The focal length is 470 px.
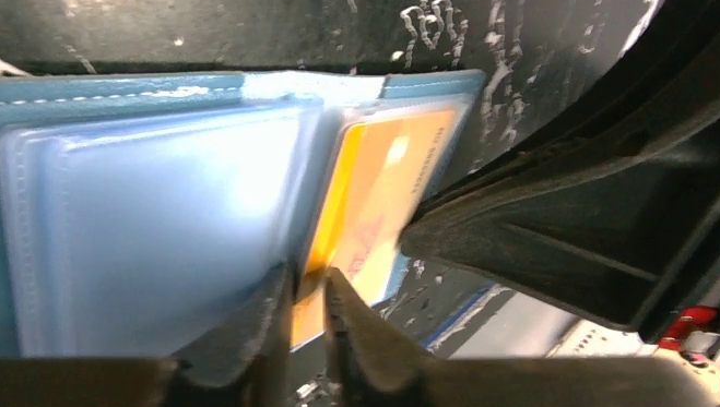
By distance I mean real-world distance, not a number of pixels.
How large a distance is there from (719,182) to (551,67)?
0.104m

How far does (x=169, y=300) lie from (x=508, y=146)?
175 mm

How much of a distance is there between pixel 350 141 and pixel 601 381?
0.101 metres

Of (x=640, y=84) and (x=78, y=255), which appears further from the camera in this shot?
(x=640, y=84)

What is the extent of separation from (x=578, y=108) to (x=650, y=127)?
0.032 meters

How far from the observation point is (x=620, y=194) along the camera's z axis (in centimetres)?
14.9

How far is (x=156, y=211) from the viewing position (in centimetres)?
9.6

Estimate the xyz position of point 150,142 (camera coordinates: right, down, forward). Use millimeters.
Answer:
(-41, -12, 88)

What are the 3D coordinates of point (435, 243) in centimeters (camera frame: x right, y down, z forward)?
(2.6, 1.5, 17.2)

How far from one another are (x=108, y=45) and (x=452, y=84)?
11.3 cm

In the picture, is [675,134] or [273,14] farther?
[675,134]

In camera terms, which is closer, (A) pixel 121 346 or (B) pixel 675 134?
(A) pixel 121 346

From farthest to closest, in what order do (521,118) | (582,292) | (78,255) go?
(521,118)
(582,292)
(78,255)

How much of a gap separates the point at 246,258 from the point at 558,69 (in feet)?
0.576

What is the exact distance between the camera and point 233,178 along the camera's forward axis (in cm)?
10.8

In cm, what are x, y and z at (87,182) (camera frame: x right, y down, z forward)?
(-5.0, -0.4, 8.2)

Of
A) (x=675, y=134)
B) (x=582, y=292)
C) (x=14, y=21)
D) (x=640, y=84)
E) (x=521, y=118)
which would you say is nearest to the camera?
(x=14, y=21)

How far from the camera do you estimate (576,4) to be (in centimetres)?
20.5

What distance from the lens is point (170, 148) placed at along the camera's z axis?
93 mm

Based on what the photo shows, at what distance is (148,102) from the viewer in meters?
0.087

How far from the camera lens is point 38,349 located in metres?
0.090

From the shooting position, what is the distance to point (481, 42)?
6.55 inches

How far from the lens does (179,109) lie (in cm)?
9.3
